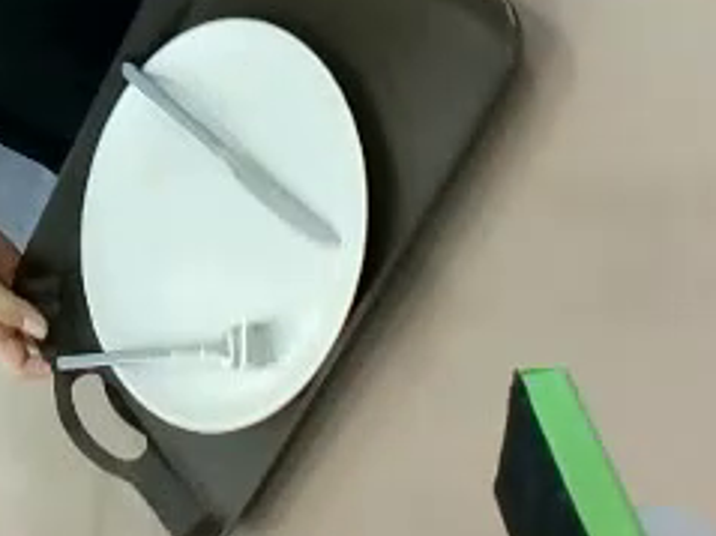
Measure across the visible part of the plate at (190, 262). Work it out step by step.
True size ≈ 25.0 cm
Opposite edges: (224, 22), (224, 429)
Apparent size = 429 - 22 = 407 px
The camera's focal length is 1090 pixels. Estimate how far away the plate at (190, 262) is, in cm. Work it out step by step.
Distance = focal length · true size / apparent size = 1090 · 25.0 / 407 = 67.0 cm
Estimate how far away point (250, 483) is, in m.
0.63
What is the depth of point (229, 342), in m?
0.66
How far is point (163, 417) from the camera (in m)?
0.69
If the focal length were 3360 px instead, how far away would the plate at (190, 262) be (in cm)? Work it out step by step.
Distance = focal length · true size / apparent size = 3360 · 25.0 / 407 = 206.4 cm
